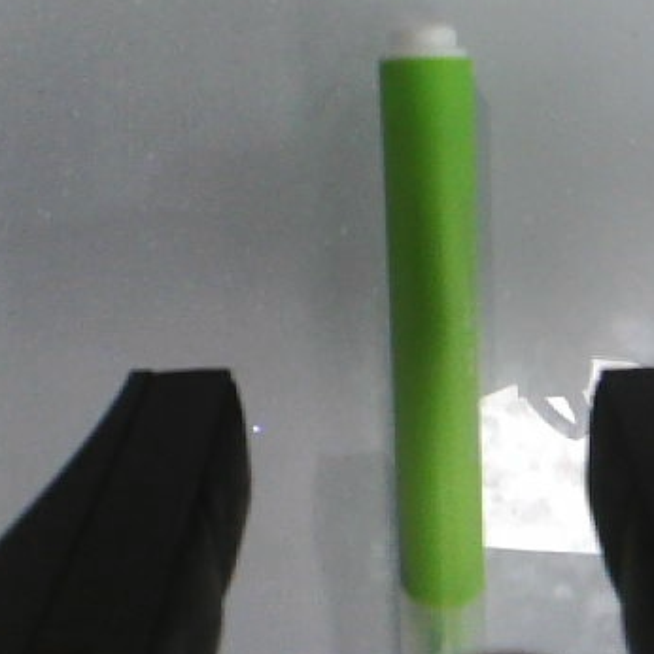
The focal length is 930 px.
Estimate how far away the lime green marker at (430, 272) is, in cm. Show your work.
True size: about 10.5 cm
Opposite edges: (426, 27), (436, 611)
Apparent size = sqrt((436 - 426)^2 + (611 - 27)^2) = 584 px
Distance from the camera = focal length * true size / apparent size = 930 * 10.5 / 584 = 16.7 cm
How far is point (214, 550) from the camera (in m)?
0.092
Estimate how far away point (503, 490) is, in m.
0.172
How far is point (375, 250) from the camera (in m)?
0.169
